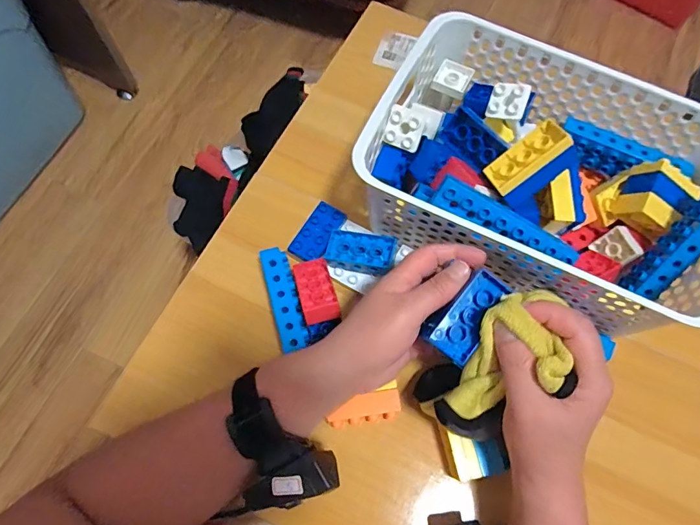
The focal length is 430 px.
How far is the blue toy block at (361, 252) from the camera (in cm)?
41.2
